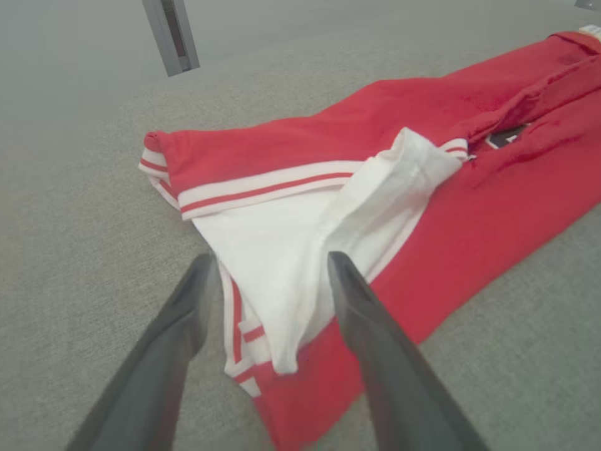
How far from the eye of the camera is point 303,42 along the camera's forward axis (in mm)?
386

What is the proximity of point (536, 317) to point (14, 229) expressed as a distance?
0.311 m

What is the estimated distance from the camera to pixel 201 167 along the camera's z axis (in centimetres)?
17.3

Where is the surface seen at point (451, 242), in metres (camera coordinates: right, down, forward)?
(0.077, 0.009, 0.167)

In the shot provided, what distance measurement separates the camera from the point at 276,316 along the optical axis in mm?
123

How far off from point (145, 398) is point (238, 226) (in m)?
0.110

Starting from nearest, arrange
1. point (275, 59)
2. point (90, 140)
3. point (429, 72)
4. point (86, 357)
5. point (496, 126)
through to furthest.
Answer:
1. point (86, 357)
2. point (496, 126)
3. point (90, 140)
4. point (429, 72)
5. point (275, 59)

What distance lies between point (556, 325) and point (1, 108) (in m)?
0.770

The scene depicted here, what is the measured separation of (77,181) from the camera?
218 millimetres

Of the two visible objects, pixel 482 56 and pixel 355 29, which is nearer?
pixel 482 56

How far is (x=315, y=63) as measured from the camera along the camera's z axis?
32.8 centimetres

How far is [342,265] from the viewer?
9.9cm

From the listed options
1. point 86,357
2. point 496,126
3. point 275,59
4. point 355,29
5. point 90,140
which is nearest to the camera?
point 86,357

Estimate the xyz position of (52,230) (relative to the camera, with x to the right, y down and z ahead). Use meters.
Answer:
(-0.161, 0.004, 0.188)

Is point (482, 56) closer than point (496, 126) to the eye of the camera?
No

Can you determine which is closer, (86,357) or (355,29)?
(86,357)

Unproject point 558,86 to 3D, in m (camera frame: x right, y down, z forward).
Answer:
(0.191, -0.104, 0.234)

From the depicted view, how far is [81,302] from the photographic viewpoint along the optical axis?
0.156m

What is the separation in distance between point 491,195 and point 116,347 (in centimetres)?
21.6

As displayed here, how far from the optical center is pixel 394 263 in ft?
0.510

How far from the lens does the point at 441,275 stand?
0.157 m

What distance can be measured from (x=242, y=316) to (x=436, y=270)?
3.77 inches

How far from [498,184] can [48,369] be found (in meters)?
0.259
